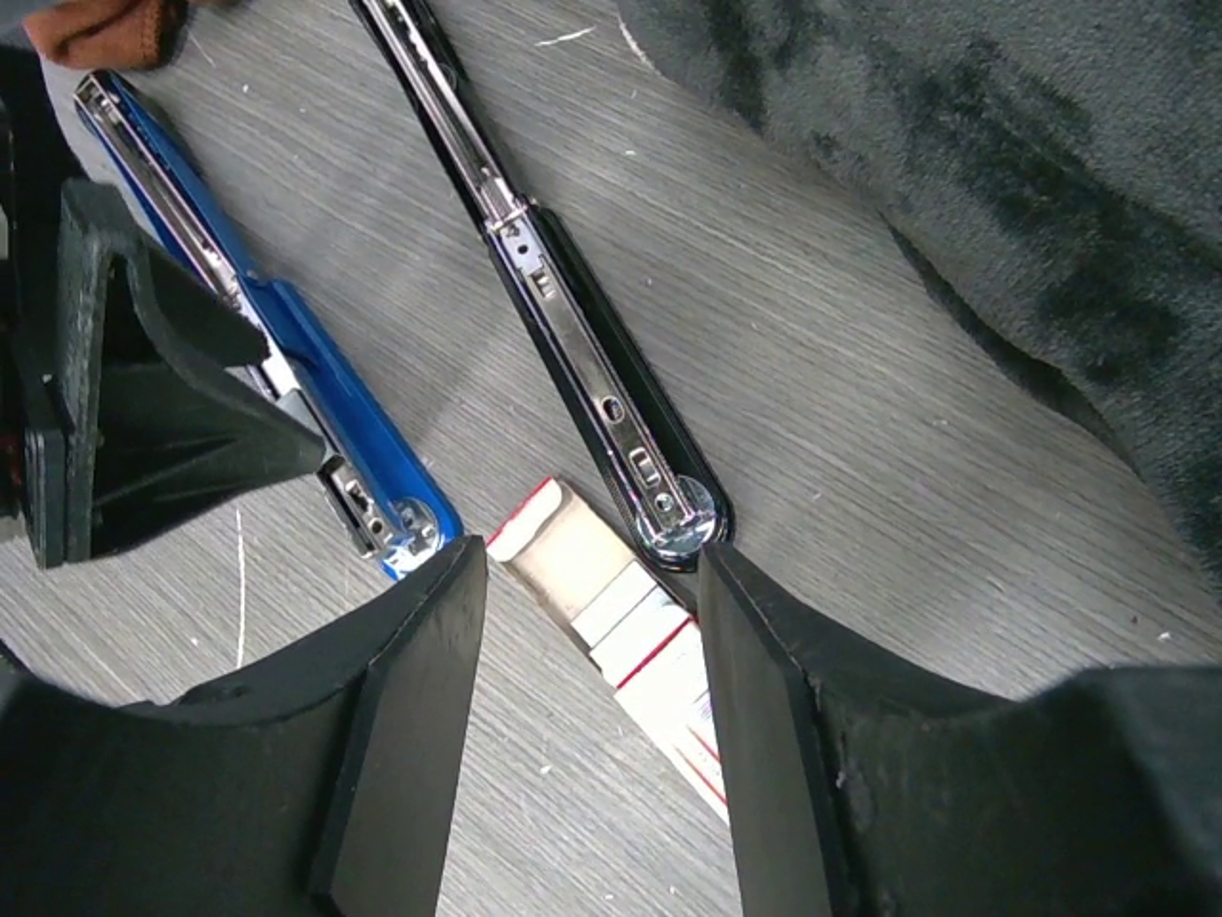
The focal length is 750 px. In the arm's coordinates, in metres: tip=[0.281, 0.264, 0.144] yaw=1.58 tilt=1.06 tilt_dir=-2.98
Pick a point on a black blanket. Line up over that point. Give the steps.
Black blanket: pixel (1033, 142)
Where the gripper would land: (686, 571)
Gap right in the picture ≈ 0.088 m
Gap up in the picture ≈ 0.079 m
Picture right, in the arm's axes = (cos(yaw), sin(yaw)) = (cos(1.58), sin(1.58)) = (-0.009, 1.000)
Picture up, in the arm's axes = (-sin(yaw), cos(yaw)) = (-1.000, -0.009)
Move = gap right × picture right + gap up × picture up = 0.088 × (-0.009, 1.000) + 0.079 × (-1.000, -0.009) = (-0.080, 0.087) m
Goal = tip + move = (0.281, 0.264) + (-0.080, 0.087) = (0.201, 0.351) m
Distance to move = √((-0.080)² + 0.087²) = 0.118 m
Lined up before the move (within 0.02 m)? 0.118 ≥ 0.02, so no
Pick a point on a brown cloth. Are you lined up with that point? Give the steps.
Brown cloth: pixel (79, 33)
Where the gripper would land: (686, 571)
Gap right in the picture ≈ -0.273 m
Gap up in the picture ≈ 0.248 m
Picture right, in the arm's axes = (cos(yaw), sin(yaw)) = (cos(1.58), sin(1.58)) = (-0.009, 1.000)
Picture up, in the arm's axes = (-sin(yaw), cos(yaw)) = (-1.000, -0.009)
Move = gap right × picture right + gap up × picture up = -0.273 × (-0.009, 1.000) + 0.248 × (-1.000, -0.009) = (-0.246, -0.275) m
Goal = tip + move = (0.281, 0.264) + (-0.246, -0.275) = (0.035, -0.011) m
Distance to move = √((-0.246)² + (-0.275)²) = 0.369 m
Lined up (within 0.02 m)? 0.369 ≥ 0.02, so no
